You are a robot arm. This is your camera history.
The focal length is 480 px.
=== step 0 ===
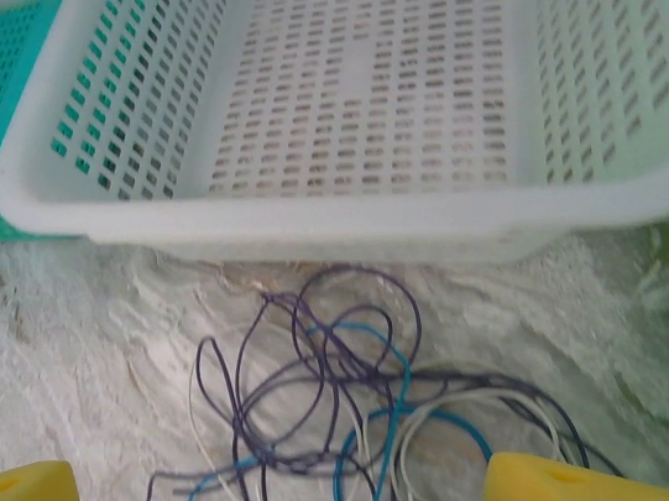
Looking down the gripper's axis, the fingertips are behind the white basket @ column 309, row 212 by 3.1 inches.
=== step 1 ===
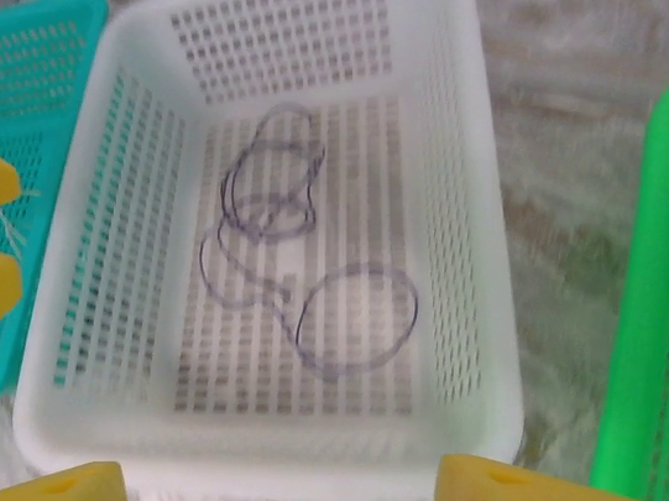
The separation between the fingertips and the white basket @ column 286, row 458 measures 5.3 inches.
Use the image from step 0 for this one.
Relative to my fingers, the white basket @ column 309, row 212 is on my right.
